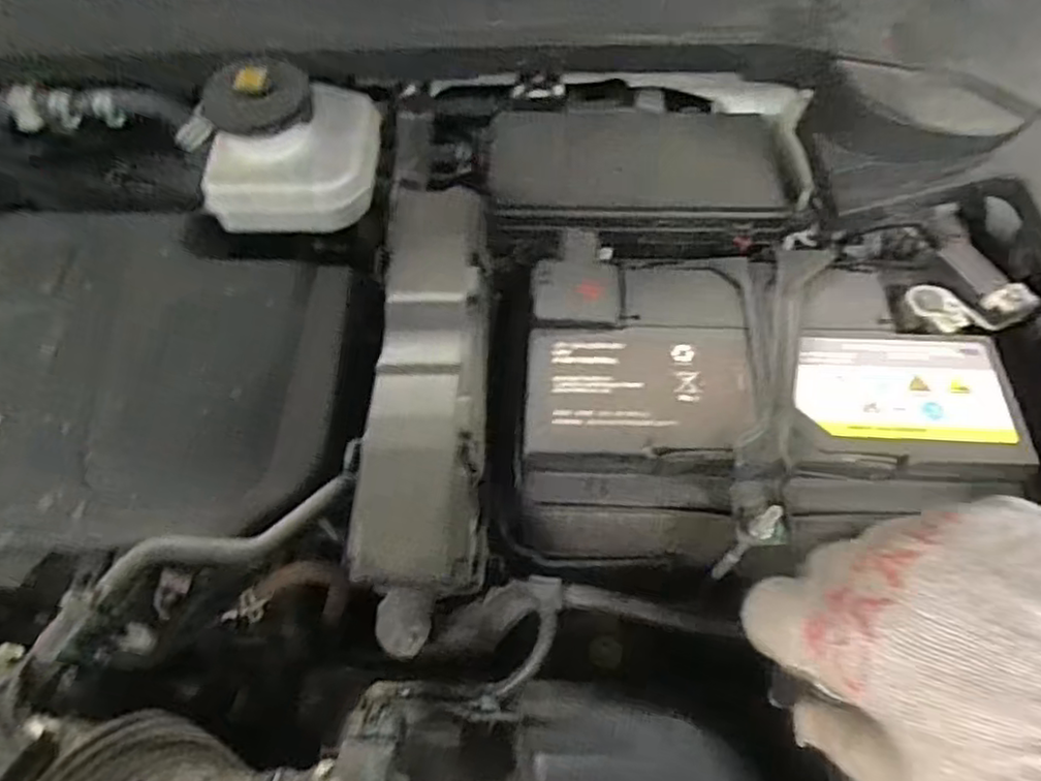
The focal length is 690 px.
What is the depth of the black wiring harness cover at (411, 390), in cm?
39.7
